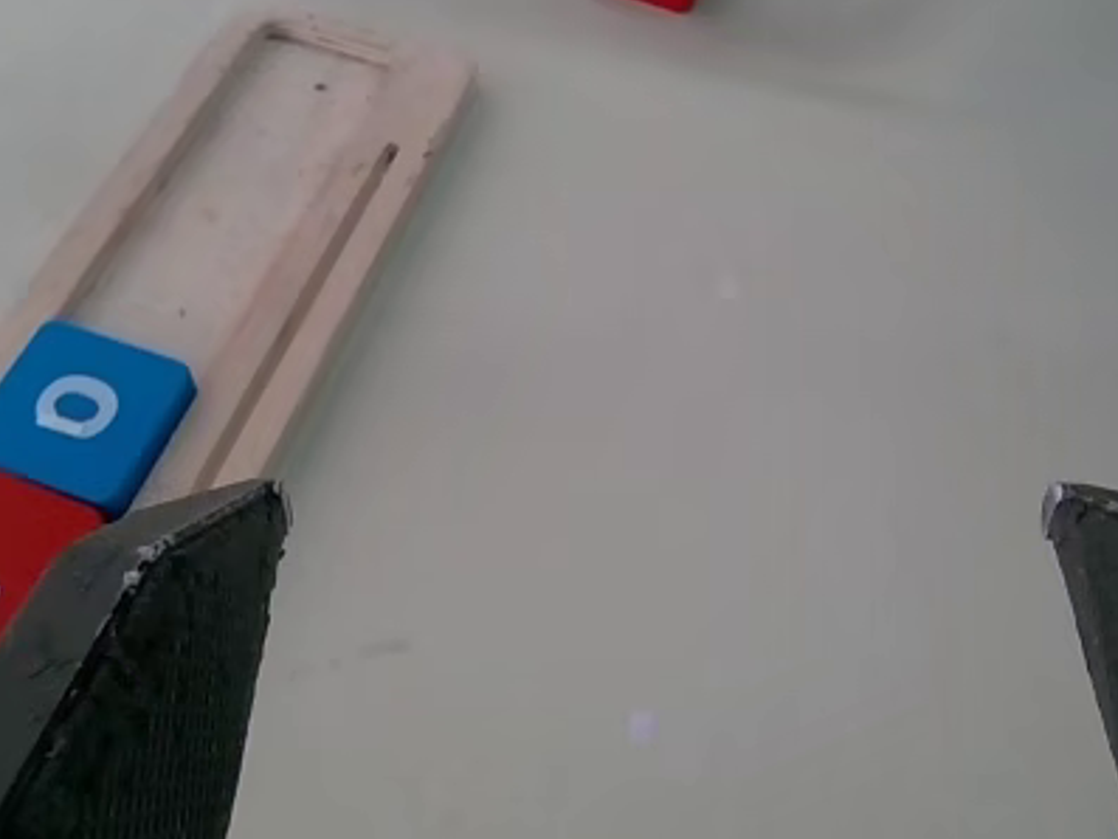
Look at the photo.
Operator: 1.3 centimeters of clearance, enough for the block seen at column 83, row 412?
Robot: no
Operator: nearer the camera? the block seen at column 83, row 412 or the wooden tray seen at column 221, row 251
Answer in a sentence.
Robot: The nearer one is the block.
